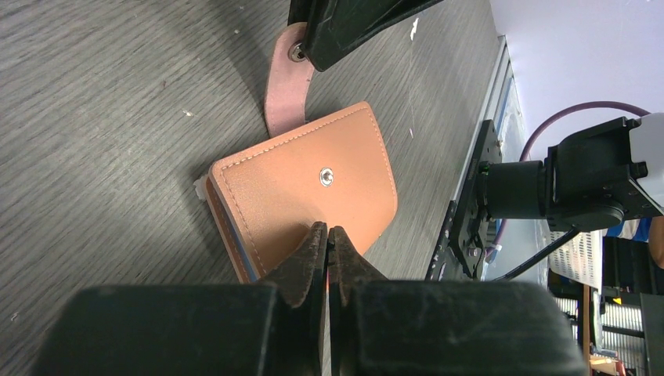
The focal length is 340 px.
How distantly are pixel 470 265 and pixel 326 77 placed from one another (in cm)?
25.3

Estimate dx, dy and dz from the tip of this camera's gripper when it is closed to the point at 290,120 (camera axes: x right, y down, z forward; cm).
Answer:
(-1.7, -5.0, 0.8)

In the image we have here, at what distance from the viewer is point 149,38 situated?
114mm

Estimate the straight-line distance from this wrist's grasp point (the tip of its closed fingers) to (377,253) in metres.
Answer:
0.08

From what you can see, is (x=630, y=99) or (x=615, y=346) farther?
(x=615, y=346)

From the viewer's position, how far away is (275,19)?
0.16m

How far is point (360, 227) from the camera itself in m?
0.17

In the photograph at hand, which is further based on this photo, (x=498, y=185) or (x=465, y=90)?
(x=465, y=90)

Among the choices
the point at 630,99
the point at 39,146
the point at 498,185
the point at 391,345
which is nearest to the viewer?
the point at 391,345

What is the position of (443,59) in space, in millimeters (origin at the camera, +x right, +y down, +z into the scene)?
(109, -127, 329)

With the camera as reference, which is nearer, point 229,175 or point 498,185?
point 229,175

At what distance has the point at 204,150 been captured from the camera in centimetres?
12.9

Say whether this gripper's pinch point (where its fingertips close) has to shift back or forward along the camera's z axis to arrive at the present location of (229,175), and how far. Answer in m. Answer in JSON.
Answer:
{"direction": "back", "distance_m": 0.028}

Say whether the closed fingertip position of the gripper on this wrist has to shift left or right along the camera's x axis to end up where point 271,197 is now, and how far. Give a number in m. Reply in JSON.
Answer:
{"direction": "left", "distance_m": 0.021}

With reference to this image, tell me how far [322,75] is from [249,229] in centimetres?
10.2

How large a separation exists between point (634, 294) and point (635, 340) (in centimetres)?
35.6

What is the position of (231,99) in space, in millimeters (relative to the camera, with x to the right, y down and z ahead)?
(-41, -37, 139)

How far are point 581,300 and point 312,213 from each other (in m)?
3.00

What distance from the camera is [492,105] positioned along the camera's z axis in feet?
1.54

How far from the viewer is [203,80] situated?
0.13 metres

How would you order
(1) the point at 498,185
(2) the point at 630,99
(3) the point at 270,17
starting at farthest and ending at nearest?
(2) the point at 630,99
(1) the point at 498,185
(3) the point at 270,17

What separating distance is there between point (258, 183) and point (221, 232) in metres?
0.02

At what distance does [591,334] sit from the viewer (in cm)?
219.0

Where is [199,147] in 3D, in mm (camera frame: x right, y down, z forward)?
(-50, -16, 128)

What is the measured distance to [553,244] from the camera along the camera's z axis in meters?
0.32

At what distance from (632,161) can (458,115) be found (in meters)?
0.15

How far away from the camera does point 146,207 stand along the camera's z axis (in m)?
0.11
